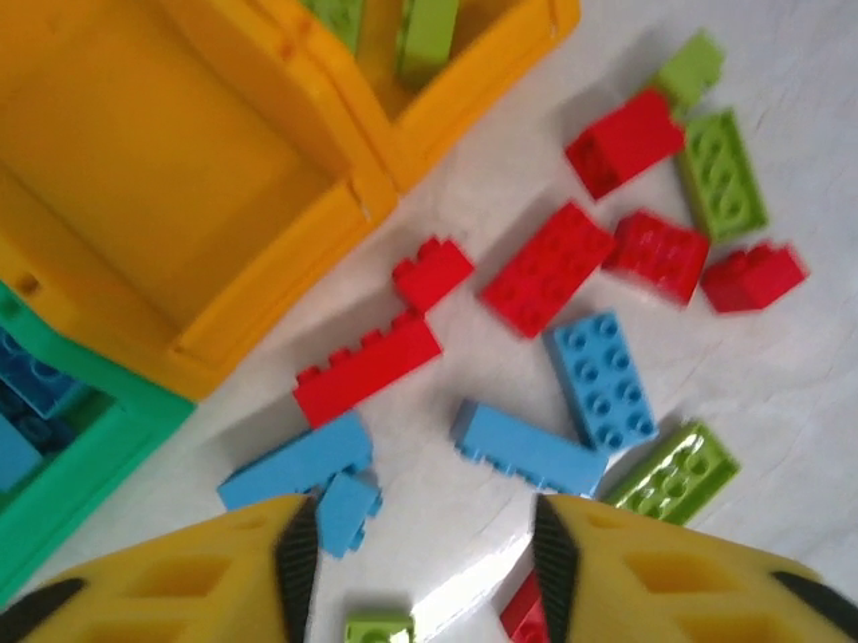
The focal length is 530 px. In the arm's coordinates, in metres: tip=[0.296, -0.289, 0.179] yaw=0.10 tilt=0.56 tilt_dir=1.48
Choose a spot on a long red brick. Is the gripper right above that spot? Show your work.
Long red brick: pixel (366, 371)
Going straight down, the gripper lands at: (383, 430)
Offset right in the picture ≈ -0.008 m
Offset up in the picture ≈ 0.027 m
Picture right, in the arm's axes = (cos(yaw), sin(yaw)) = (cos(0.10), sin(0.10)) = (0.995, 0.100)
Picture up, in the arm's axes = (-sin(yaw), cos(yaw)) = (-0.100, 0.995)
Move = offset right · picture right + offset up · picture up = -0.008 · (0.995, 0.100) + 0.027 · (-0.100, 0.995) = (-0.011, 0.026) m
Target = tip + move = (0.296, -0.289) + (-0.011, 0.026) = (0.285, -0.263) m
Length of the move = √((-0.011)² + 0.026²) = 0.028 m
Lined up (within 0.02 m)? 0.028 ≥ 0.02, so no
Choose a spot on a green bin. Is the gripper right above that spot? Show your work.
Green bin: pixel (74, 462)
Going straight down, the gripper lands at: (383, 430)
Offset right in the picture ≈ -0.117 m
Offset up in the picture ≈ -0.006 m
Picture right, in the arm's axes = (cos(yaw), sin(yaw)) = (cos(0.10), sin(0.10)) = (0.995, 0.100)
Picture up, in the arm's axes = (-sin(yaw), cos(yaw)) = (-0.100, 0.995)
Move = offset right · picture right + offset up · picture up = -0.117 · (0.995, 0.100) + (-0.006) · (-0.100, 0.995) = (-0.116, -0.018) m
Target = tip + move = (0.296, -0.289) + (-0.116, -0.018) = (0.180, -0.307) m
Length of the move = √((-0.116)² + (-0.018)²) = 0.117 m
Lined up (within 0.02 m)? 0.117 ≥ 0.02, so no
